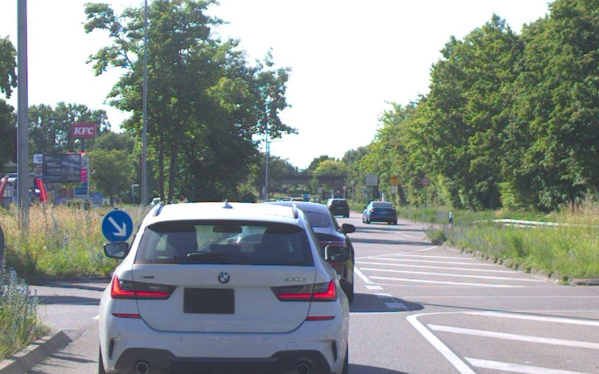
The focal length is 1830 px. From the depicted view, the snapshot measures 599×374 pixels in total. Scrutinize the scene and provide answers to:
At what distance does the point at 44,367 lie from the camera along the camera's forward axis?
15527mm

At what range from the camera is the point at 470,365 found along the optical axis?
1643 cm

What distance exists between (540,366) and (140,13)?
62.2m

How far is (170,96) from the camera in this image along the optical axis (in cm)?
7621

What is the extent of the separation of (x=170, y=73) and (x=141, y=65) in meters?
1.27

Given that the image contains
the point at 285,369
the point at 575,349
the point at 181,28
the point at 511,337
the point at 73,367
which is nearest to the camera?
the point at 285,369

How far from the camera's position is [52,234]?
34.0 metres

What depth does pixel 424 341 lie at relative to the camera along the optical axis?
19378mm

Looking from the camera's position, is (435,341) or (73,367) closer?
(73,367)

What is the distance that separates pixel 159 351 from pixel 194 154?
64604mm

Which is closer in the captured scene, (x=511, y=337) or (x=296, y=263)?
(x=296, y=263)

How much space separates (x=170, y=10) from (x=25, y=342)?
6078 centimetres

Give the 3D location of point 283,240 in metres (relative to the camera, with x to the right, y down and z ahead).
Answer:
(-0.11, 0.36, 12.40)

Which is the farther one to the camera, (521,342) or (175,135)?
(175,135)

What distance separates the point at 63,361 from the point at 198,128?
59021 mm

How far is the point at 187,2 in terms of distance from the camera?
2978 inches

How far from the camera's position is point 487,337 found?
65.5 feet

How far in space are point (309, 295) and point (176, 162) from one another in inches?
2549

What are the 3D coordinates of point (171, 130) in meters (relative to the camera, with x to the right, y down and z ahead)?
(-5.38, -2.32, 76.51)

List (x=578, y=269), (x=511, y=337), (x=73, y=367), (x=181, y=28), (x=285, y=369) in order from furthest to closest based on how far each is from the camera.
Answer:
(x=181, y=28) → (x=578, y=269) → (x=511, y=337) → (x=73, y=367) → (x=285, y=369)

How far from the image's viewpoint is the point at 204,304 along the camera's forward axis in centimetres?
1229

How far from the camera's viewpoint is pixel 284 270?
40.2 feet

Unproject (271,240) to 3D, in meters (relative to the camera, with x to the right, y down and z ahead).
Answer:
(-0.19, 0.36, 12.40)
